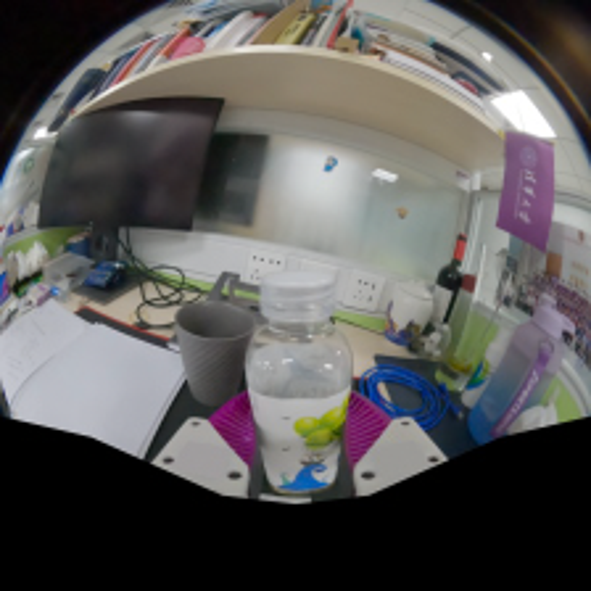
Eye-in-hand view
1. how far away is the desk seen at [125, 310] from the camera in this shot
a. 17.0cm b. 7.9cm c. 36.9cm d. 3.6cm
c. 36.9cm
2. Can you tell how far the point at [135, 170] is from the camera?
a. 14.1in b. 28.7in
a. 14.1in
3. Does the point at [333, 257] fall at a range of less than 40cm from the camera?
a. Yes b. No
b. No
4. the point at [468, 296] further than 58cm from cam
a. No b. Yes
a. No
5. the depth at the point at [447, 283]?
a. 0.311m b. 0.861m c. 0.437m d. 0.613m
c. 0.437m
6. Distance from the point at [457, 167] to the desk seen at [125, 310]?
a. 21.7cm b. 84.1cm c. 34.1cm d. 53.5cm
b. 84.1cm
